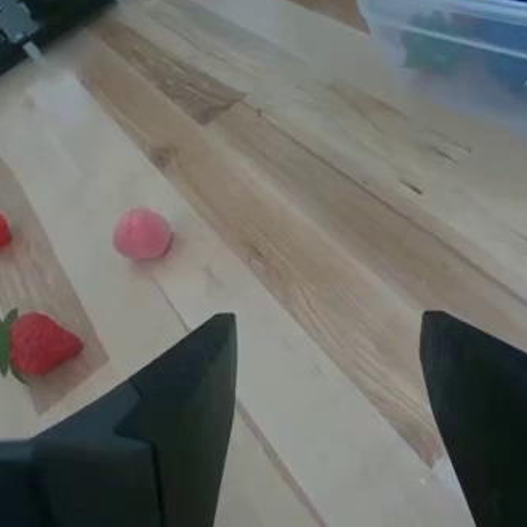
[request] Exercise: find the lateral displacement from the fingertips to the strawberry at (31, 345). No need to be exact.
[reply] 14 centimeters left
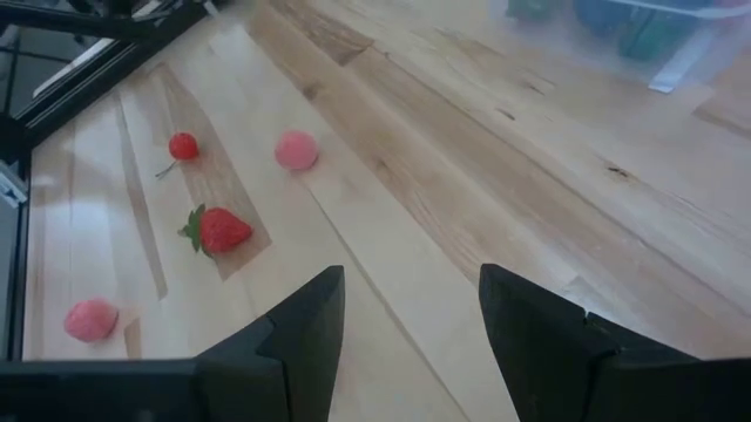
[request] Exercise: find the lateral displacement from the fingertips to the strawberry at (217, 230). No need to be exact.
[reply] 12 centimeters left
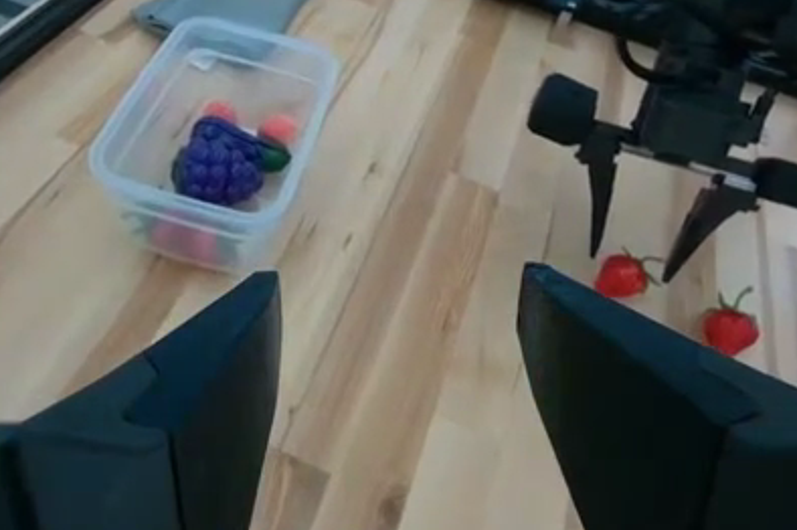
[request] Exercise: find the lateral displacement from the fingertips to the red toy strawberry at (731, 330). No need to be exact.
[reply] 26 centimeters right
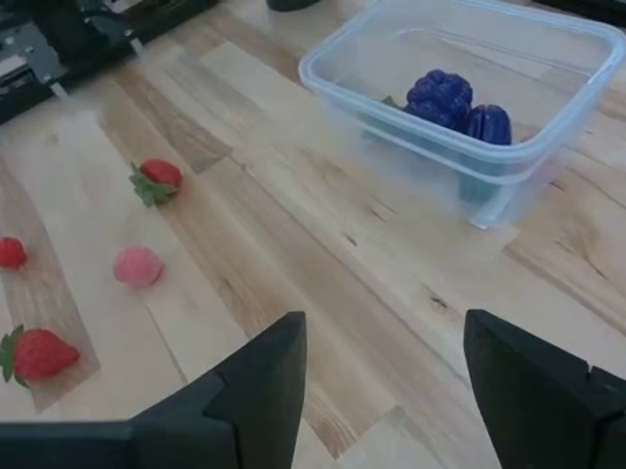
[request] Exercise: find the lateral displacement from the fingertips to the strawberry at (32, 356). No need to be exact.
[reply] 21 centimeters left
